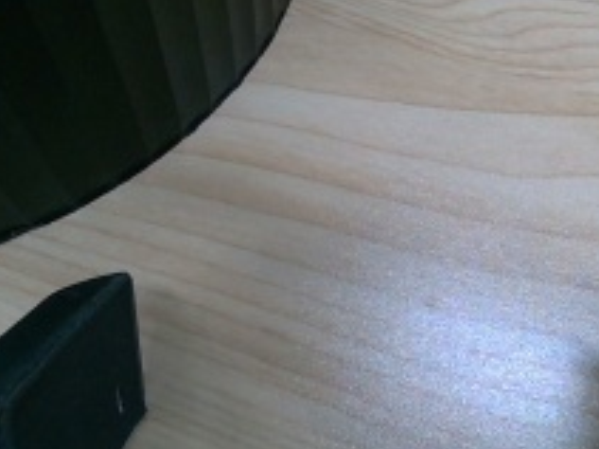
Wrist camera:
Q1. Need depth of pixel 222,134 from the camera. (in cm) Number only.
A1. 12.9

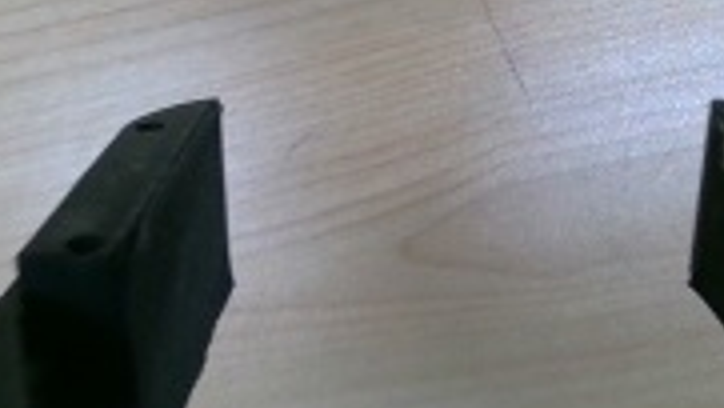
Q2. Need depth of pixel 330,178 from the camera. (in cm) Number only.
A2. 17.1

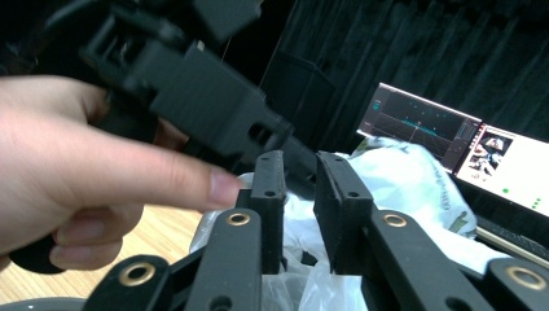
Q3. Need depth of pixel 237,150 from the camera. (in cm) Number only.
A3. 11.7

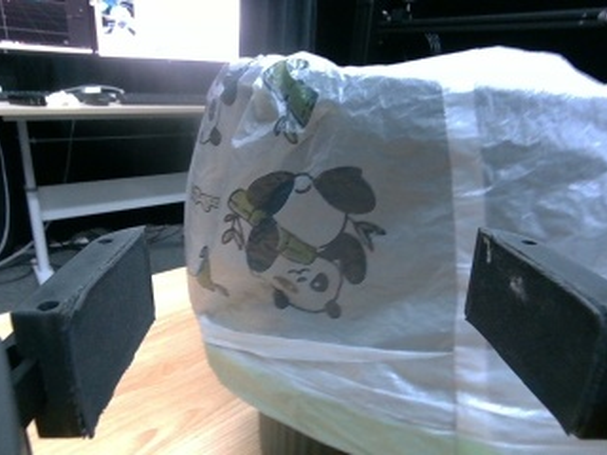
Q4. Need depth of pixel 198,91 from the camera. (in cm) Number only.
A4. 192.0

